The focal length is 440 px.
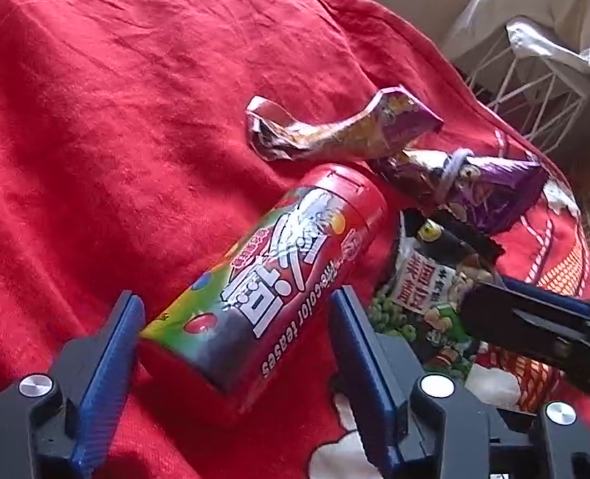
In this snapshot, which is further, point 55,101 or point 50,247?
point 55,101

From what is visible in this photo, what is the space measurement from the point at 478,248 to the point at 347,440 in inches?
3.42

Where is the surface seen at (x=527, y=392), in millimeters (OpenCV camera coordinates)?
(104, 69, 167)

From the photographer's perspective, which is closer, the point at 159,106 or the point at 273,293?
the point at 273,293

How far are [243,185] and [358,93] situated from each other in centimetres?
10.2

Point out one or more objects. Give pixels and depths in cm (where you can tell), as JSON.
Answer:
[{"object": "red candy tube", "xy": [275, 287], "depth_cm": 11.2}, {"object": "white wire basket", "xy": [539, 87]}]

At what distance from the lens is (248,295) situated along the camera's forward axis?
0.354 feet

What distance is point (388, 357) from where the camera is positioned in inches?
3.69

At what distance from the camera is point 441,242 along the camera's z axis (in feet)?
0.513

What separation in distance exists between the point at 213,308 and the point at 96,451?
45mm

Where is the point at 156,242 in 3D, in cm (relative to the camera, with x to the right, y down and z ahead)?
(-4.1, 0.1, 12.6)

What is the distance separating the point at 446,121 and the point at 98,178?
0.688 ft

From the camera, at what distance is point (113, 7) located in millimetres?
178

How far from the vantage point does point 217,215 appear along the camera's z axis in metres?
0.144

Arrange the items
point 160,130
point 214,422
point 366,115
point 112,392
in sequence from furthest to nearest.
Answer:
point 366,115 > point 160,130 > point 214,422 > point 112,392

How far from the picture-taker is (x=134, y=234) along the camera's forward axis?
124 mm

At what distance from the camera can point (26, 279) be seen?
3.77 inches

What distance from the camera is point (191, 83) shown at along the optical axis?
167 millimetres
